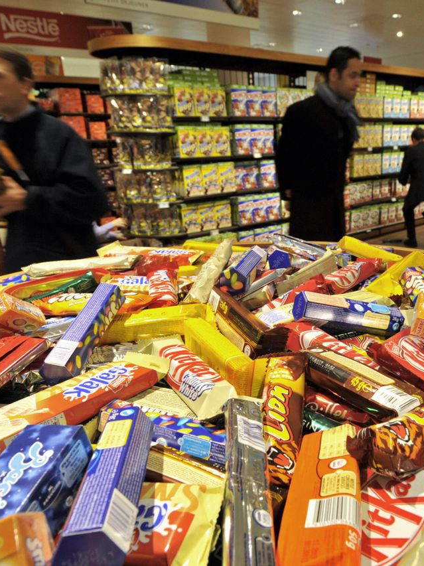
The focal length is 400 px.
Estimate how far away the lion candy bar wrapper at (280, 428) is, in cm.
68.4
